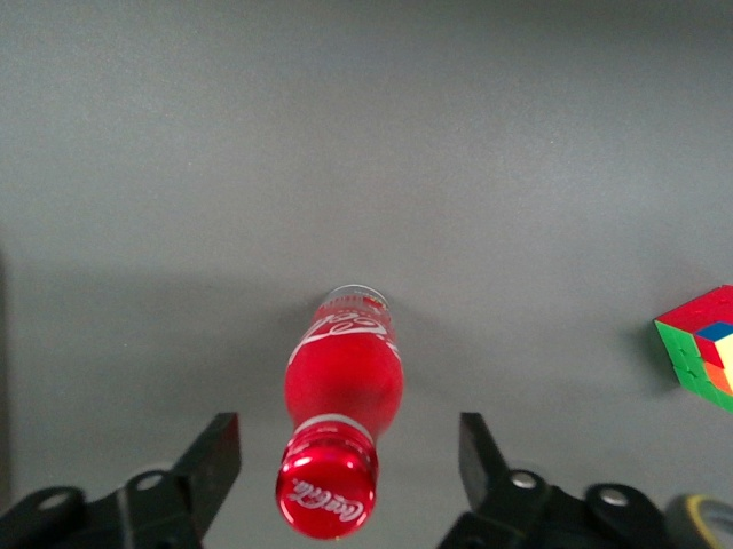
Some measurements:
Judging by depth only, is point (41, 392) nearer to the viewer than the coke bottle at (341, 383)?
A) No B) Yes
A

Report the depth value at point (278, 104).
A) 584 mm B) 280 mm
B

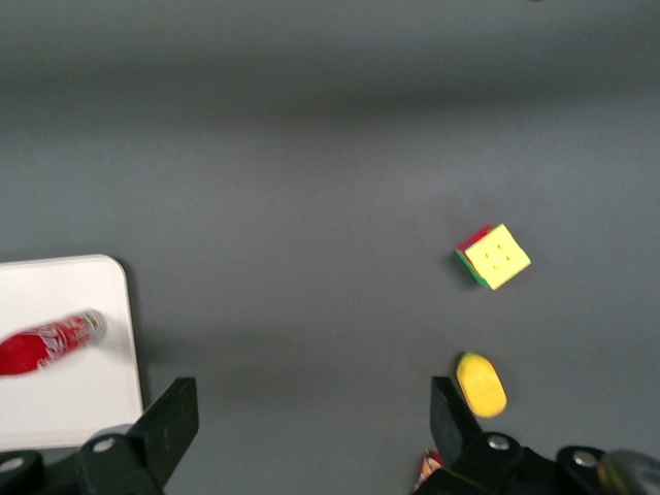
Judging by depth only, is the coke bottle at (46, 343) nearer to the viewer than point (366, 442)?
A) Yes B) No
A

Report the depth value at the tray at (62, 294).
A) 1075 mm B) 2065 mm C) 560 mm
C

